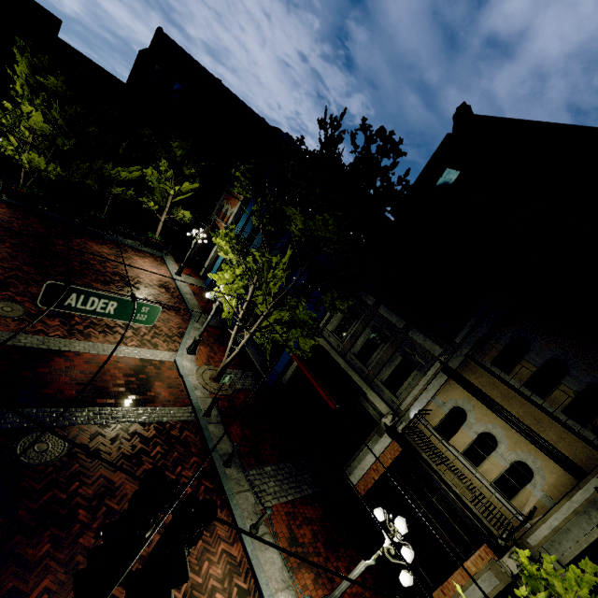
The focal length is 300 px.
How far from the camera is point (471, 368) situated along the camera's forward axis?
954cm

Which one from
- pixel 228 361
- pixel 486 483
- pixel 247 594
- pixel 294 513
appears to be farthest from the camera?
pixel 228 361

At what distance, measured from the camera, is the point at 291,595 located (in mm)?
7258

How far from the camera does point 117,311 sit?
5219 millimetres

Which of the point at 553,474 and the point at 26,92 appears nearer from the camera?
the point at 553,474

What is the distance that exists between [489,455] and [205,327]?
11.2m

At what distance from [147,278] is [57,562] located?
47.2ft

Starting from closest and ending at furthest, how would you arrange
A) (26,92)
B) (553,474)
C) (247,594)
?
(247,594)
(553,474)
(26,92)

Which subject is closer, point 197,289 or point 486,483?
point 486,483

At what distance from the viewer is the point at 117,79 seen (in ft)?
71.2

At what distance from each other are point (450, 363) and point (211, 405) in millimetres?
8337

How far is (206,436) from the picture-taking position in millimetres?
9961

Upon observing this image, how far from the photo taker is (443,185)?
11664 mm

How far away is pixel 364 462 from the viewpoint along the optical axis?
1062 cm

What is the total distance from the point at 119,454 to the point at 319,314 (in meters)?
8.85

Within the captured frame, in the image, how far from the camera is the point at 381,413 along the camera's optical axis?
1073 cm

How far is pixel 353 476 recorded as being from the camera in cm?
1077

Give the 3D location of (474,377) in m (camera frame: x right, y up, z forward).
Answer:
(5.53, -2.46, 9.43)

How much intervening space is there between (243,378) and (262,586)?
7.86 metres

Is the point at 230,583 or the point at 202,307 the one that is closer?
the point at 230,583

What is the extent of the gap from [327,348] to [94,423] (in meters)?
8.50

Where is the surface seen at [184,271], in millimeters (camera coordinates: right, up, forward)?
(-8386, 2019, 21906)

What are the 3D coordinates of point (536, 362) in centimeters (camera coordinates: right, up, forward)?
(674, -179, 848)
